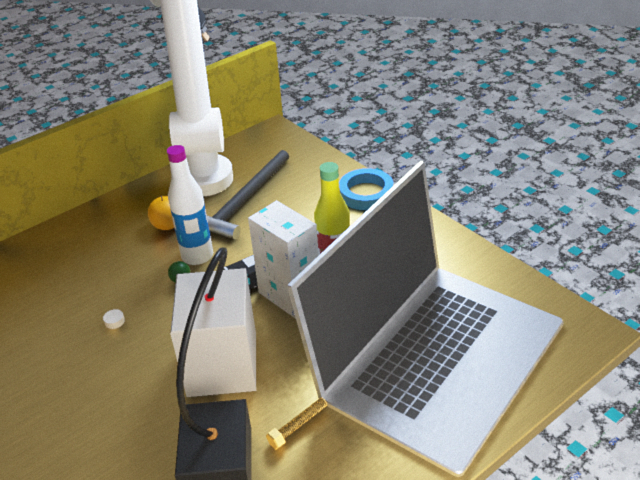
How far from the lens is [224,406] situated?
3.574 ft

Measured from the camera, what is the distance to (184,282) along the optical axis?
46.69 inches

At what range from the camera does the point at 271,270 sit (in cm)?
129.3

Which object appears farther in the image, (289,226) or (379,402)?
(289,226)

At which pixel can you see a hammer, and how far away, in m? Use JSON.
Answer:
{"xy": [242, 197], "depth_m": 1.555}

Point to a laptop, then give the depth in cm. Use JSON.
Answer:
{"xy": [413, 334], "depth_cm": 125.5}

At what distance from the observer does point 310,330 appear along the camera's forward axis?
3.627 ft

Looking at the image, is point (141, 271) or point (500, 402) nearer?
point (500, 402)

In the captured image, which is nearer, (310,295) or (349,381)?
(310,295)

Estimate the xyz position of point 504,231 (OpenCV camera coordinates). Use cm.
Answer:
(62.0, -2.9, 263.6)

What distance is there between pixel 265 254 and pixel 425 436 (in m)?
0.390

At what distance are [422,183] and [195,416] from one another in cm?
51.1

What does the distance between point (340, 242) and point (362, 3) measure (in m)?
3.136

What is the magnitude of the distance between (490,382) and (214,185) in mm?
704

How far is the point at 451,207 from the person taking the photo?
2754mm

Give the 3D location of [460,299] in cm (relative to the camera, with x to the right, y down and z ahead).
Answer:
(23.5, 9.9, 131.0)

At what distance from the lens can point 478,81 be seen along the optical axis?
3.436 metres

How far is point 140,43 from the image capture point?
3.930 m

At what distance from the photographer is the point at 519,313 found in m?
1.279
